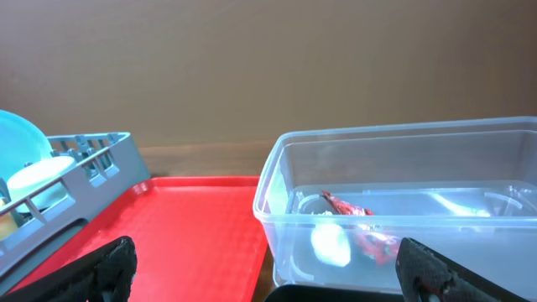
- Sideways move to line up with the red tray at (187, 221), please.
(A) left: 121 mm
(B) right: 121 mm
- A
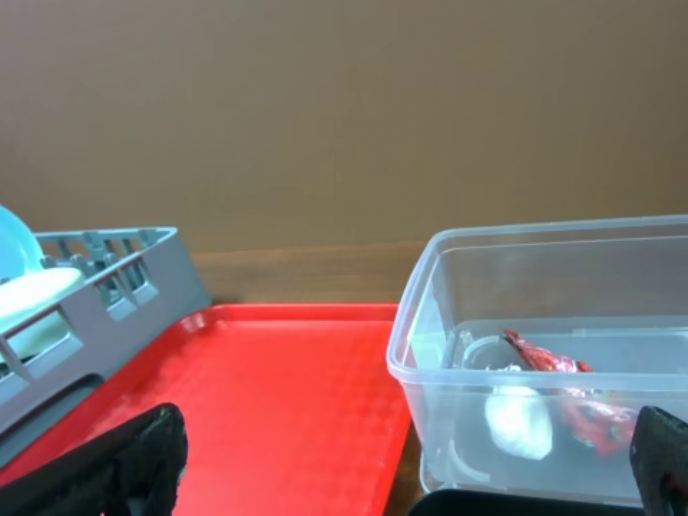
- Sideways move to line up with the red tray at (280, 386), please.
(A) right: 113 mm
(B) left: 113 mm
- B
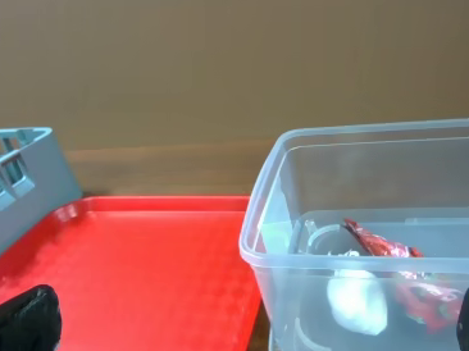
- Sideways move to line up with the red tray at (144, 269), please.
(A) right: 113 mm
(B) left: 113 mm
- B
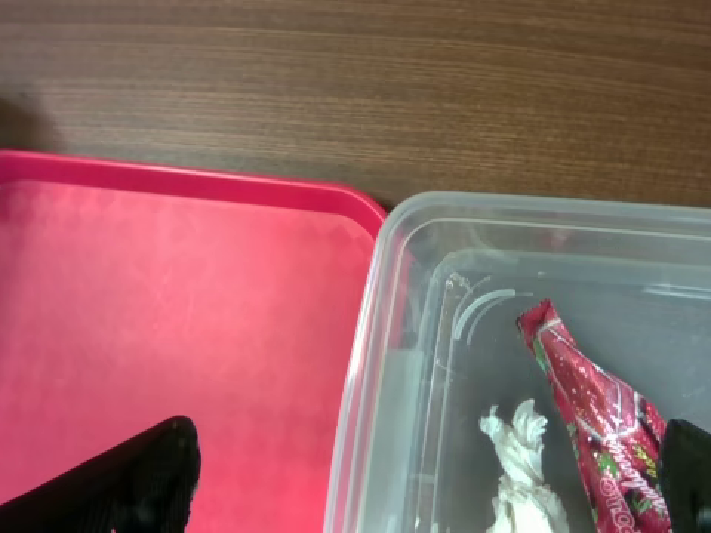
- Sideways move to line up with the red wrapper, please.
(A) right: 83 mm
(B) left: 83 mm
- A
